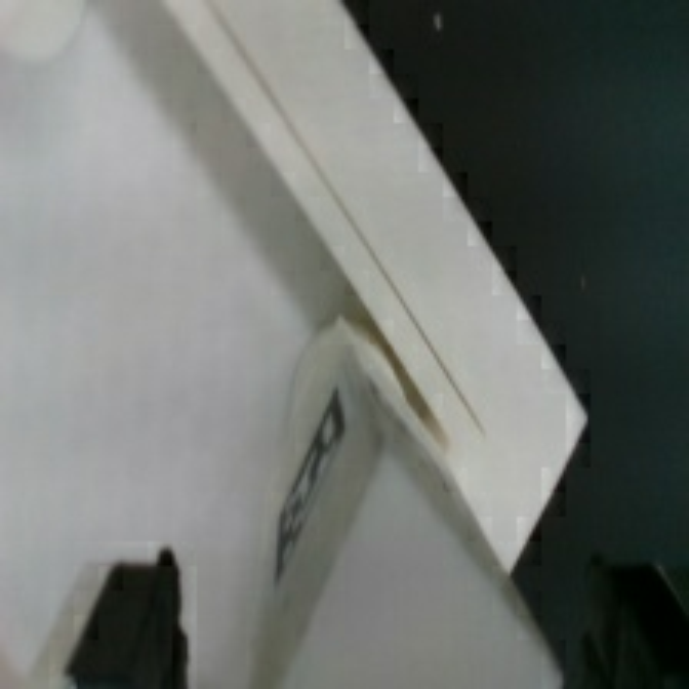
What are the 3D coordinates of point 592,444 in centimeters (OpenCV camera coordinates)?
(8.0, 1.9, 16.0)

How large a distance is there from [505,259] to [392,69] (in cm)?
4.8

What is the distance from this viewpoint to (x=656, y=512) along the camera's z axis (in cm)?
16.4

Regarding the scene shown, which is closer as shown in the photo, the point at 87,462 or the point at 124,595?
the point at 124,595

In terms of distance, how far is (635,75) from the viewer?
0.150 m

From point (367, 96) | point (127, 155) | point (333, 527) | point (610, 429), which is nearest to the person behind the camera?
point (333, 527)

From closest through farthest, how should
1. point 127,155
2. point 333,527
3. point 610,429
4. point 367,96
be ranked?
point 333,527, point 367,96, point 127,155, point 610,429

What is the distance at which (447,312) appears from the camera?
0.405 feet

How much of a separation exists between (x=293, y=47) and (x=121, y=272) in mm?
66

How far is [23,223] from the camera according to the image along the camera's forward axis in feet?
0.454

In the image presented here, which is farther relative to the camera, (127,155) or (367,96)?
(127,155)

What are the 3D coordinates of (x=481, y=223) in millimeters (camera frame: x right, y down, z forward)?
(41, -20, 151)

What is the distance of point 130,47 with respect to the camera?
136 mm

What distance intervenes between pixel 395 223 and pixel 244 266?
0.049m

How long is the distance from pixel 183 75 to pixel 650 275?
0.148 metres

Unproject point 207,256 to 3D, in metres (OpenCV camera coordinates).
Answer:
(-0.042, -0.014, 0.143)

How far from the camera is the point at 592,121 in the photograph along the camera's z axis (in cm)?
15.0

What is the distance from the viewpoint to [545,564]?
0.535ft

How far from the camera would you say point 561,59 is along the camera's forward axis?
14.8cm

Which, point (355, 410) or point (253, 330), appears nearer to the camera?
point (355, 410)

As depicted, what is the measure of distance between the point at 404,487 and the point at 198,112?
10.4 cm

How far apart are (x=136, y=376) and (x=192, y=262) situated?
0.083 feet

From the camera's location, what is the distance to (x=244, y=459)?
149 mm
